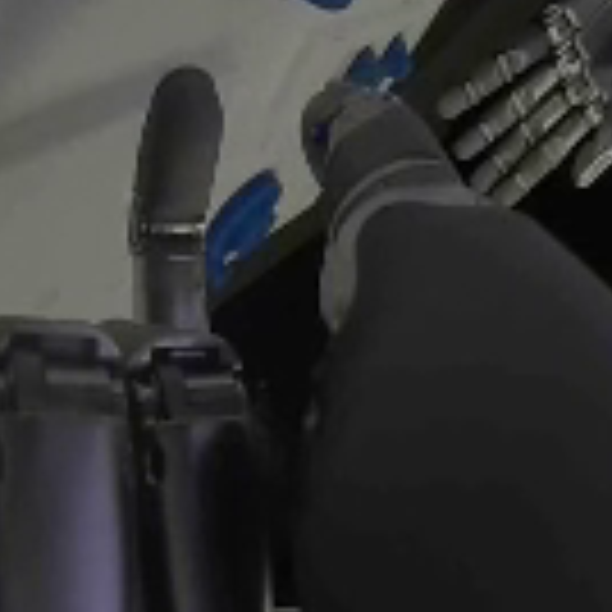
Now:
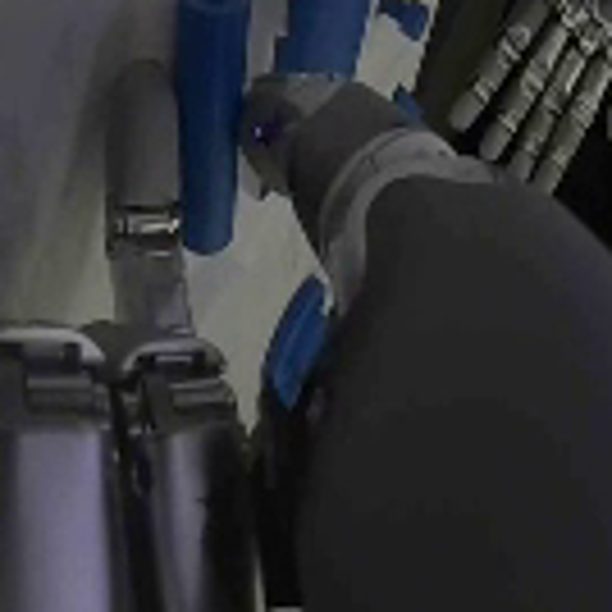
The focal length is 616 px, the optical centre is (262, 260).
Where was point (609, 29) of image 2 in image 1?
[594, 92]
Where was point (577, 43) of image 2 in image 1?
[564, 90]
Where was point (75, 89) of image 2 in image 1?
out of view
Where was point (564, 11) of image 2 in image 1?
[560, 57]
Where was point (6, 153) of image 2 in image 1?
out of view
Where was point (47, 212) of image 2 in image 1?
out of view
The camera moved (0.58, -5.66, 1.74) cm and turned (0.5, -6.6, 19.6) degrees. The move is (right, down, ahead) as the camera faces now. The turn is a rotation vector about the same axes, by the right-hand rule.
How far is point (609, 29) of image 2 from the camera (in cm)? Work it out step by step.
In image 1: (594, 92)
Lens distortion: too large to triangulate
Estimated depth: about 34.0 cm
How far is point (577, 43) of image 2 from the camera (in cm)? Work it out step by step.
In image 1: (564, 90)
Lens distortion: too large to triangulate
Estimated depth: about 35.1 cm
